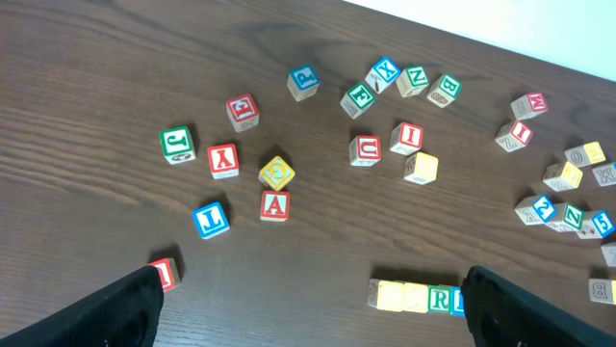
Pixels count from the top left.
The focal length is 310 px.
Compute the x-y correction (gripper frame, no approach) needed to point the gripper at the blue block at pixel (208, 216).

Left 10.7 cm; down 11.3 cm

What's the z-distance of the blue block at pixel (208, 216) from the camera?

33.0 cm

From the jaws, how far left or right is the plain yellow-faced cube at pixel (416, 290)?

Right 12.1 cm

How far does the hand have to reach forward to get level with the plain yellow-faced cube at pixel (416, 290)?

19.0 cm

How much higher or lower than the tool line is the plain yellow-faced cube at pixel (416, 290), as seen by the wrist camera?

Down 20.4 cm

